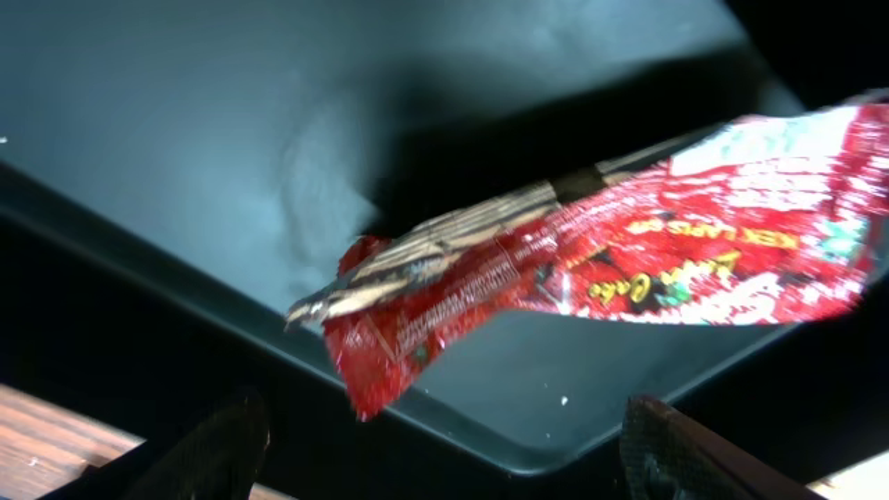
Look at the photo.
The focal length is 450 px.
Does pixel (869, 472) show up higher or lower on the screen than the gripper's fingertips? lower
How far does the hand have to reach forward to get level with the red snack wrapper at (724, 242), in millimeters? around 28 millimeters
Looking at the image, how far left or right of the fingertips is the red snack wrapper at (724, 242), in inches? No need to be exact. right: 3 inches
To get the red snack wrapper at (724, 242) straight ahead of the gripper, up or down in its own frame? up
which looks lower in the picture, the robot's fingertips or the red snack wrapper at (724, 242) the robot's fingertips
